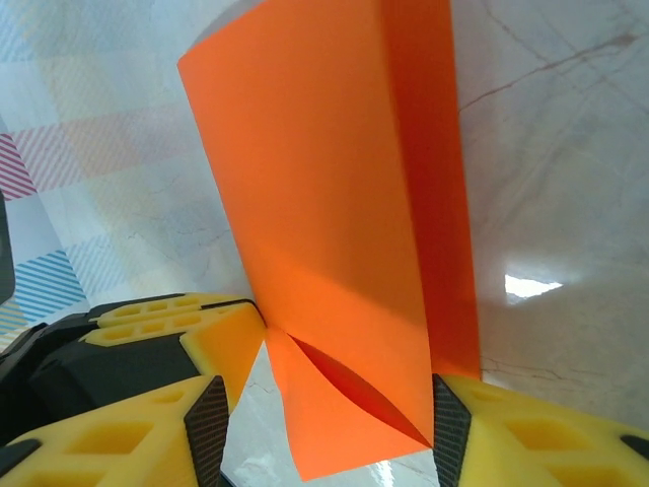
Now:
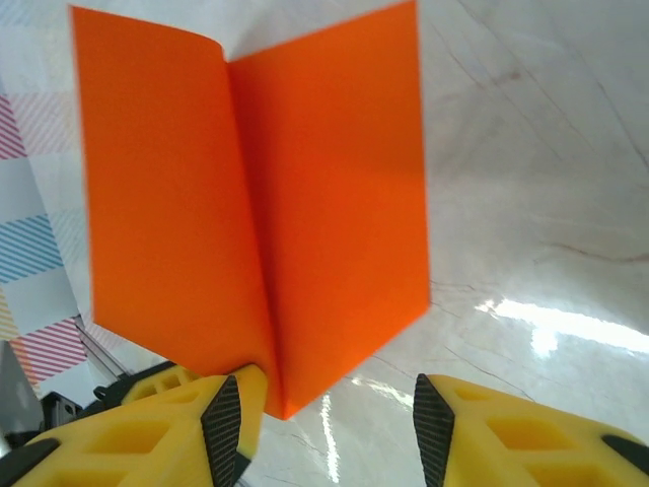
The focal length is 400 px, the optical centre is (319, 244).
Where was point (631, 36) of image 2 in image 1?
out of view
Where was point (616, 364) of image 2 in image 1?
out of view
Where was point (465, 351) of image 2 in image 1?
hidden
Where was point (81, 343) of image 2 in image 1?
hidden
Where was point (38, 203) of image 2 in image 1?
[55, 237]
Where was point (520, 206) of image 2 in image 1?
[637, 260]
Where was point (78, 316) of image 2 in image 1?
hidden
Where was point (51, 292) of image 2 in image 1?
hidden
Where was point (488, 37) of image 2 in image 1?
out of view
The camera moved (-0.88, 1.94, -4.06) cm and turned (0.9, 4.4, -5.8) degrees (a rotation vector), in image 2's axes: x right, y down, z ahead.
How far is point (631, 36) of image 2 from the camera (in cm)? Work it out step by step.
In image 1: out of view, so can't triangulate
Depth by eye ≈ 8.3 cm
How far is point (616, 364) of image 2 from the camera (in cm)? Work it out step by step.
In image 1: out of view, so can't triangulate
Depth by eye ≈ 10.5 cm
